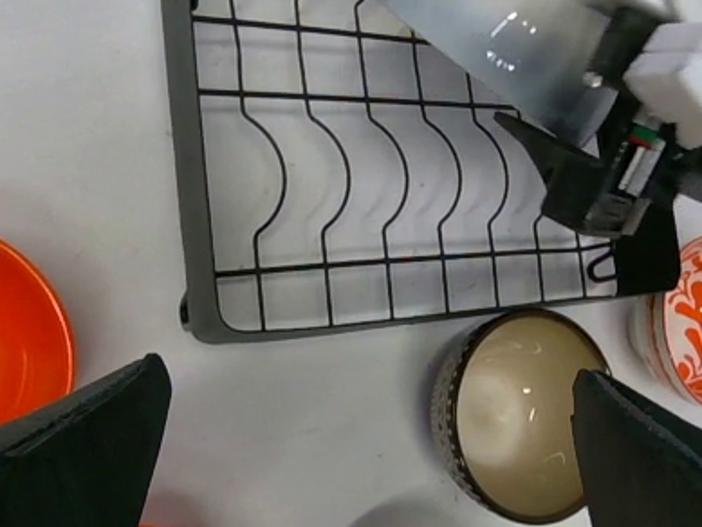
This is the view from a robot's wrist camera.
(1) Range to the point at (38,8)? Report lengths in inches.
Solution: Around 13.6 inches
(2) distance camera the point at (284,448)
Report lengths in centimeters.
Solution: Around 36.1 centimeters
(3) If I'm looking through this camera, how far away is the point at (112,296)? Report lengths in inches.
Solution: Around 13.3 inches
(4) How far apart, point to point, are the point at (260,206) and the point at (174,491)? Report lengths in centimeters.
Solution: Around 14.5 centimeters
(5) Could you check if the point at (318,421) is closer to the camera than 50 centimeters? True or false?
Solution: True
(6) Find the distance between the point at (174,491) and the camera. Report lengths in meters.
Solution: Around 0.335 meters
